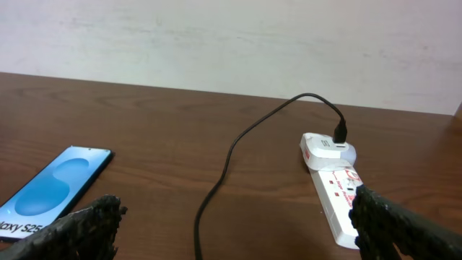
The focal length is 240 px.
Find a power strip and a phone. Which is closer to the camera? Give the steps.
Power strip: at (329, 157), depth: about 33.8 cm
Phone: at (50, 194), depth: about 28.6 cm
Depths: 28.6 < 33.8
Closer to the camera: phone
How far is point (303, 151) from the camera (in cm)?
38.4
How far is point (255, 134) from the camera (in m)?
0.456
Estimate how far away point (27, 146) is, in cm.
37.8
